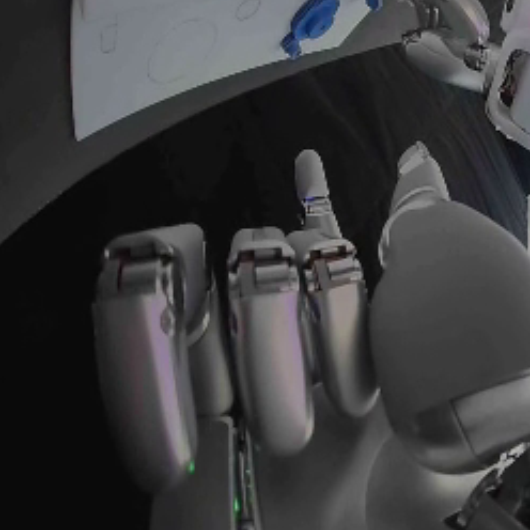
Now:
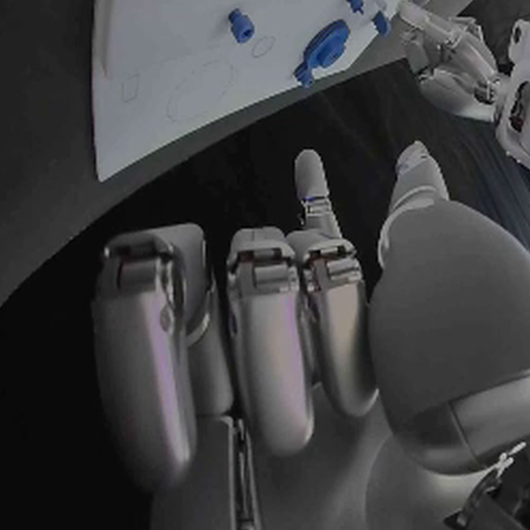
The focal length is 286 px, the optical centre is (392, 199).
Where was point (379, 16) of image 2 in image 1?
out of view
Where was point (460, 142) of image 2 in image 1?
[451, 134]
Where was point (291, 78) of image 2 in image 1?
[278, 48]
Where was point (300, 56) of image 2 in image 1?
[287, 25]
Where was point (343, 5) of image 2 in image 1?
out of view
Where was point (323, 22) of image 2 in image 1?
out of view
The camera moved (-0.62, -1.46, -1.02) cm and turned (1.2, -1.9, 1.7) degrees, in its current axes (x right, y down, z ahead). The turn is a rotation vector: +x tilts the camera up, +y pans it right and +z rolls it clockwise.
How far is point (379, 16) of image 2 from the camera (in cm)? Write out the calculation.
In image 1: out of view, so can't triangulate
Estimated depth ≈ 35.5 cm
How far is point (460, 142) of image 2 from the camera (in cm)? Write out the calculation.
In image 1: (451, 134)
Lens distortion: too large to triangulate
Estimated depth ≈ 188.3 cm
